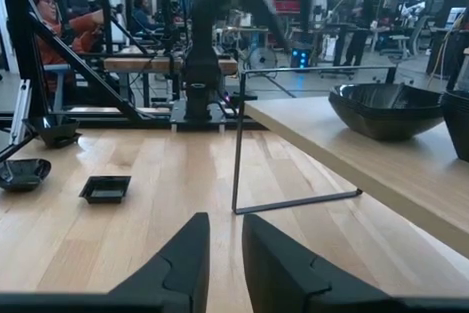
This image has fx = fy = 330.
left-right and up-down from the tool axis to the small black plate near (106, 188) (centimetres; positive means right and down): (-16, 14)
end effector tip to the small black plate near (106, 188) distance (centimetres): 44
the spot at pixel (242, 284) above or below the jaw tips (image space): below
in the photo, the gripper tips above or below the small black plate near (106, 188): below
